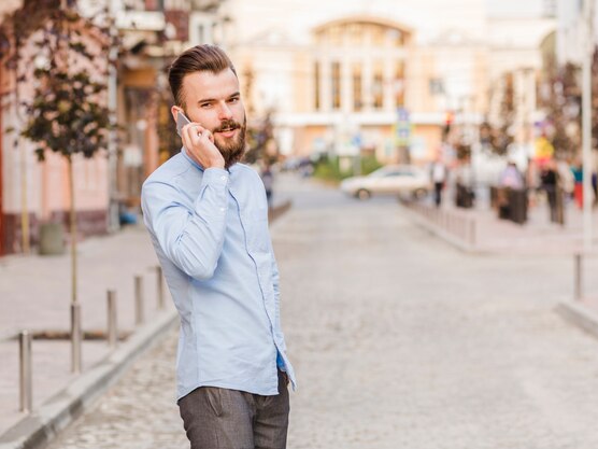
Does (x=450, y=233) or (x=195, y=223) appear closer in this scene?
(x=195, y=223)

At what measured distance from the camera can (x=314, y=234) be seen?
111 feet

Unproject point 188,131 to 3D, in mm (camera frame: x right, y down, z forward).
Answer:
(-298, -250, 3791)

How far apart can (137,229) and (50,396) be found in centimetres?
2552

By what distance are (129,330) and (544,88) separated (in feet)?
95.4

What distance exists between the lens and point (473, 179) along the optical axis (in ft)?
182

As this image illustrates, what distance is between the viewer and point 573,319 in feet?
44.7

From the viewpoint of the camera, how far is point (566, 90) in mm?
31069

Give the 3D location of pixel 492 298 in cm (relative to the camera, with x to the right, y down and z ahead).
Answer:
(224, 86, 1628)

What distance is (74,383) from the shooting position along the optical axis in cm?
927

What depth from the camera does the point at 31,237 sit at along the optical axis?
24570 mm

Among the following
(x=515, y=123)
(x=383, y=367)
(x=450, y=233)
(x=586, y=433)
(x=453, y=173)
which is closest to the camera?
(x=586, y=433)

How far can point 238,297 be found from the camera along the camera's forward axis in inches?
150

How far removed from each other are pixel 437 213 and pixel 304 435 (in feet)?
90.4

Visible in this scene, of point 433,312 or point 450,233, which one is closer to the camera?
point 433,312

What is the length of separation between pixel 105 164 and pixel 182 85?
28.5 meters

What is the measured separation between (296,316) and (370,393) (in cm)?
510

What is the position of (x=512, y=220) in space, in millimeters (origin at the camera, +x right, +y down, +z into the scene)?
(5475, -110, 35992)

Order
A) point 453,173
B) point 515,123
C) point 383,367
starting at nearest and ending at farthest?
point 383,367 → point 515,123 → point 453,173

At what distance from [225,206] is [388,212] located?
45740 millimetres

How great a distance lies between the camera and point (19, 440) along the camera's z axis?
23.9ft

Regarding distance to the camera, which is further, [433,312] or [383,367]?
[433,312]

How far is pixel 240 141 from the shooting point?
3879 millimetres
